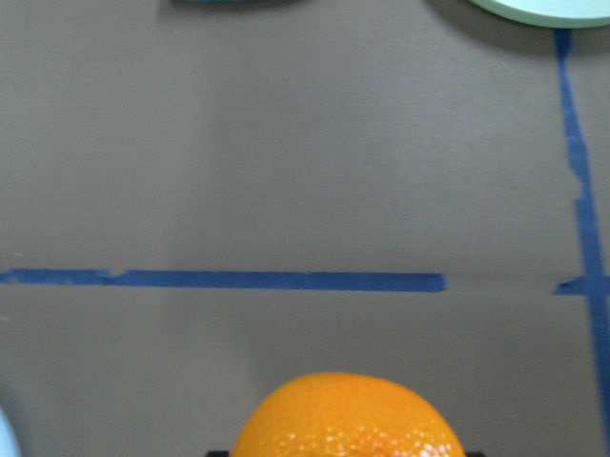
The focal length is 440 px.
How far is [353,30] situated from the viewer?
0.28 m

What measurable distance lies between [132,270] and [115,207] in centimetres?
4.4

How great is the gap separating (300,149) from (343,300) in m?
0.09

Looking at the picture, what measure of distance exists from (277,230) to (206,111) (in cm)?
9.3

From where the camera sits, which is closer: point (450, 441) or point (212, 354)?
point (450, 441)

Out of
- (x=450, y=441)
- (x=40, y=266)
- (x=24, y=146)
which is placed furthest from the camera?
(x=24, y=146)

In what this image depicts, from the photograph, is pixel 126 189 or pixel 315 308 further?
pixel 126 189

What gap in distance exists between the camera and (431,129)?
0.830ft

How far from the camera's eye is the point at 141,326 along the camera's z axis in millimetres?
255

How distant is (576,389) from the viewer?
0.21m

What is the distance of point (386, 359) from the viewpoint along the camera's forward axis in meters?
0.23

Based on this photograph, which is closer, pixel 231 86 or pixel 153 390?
pixel 153 390

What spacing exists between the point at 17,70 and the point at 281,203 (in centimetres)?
22.5

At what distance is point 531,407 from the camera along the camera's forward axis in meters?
0.21

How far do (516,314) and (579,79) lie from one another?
137 mm

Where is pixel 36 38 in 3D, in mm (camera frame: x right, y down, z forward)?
(-197, -138, 321)

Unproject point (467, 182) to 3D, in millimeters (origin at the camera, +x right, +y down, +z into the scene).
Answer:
(89, -25, 242)

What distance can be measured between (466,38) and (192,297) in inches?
8.77

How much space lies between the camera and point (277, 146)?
26.7 centimetres

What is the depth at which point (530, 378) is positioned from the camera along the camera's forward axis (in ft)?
0.70

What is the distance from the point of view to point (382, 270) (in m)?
0.24

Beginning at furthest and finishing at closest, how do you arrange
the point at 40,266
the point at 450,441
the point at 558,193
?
the point at 40,266
the point at 558,193
the point at 450,441

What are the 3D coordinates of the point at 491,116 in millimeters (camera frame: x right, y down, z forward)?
(104, -62, 249)
